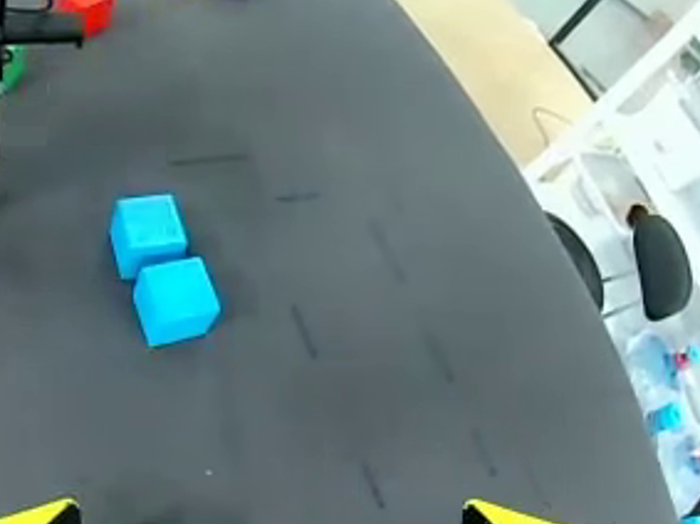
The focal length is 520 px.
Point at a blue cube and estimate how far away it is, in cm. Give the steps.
Pixel: (144, 226)
Opposite edges: (111, 243), (179, 221)
Span in the image = sqrt((179 - 111)^2 + (243 - 221)^2) = 71 px
Actual span ≈ 3.5 cm
Distance from the camera = focal length * actual span / span in the image = 520 * 3.5 / 71 = 25.6 cm
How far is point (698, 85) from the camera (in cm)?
116.3
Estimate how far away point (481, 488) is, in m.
0.291
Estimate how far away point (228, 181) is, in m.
0.310
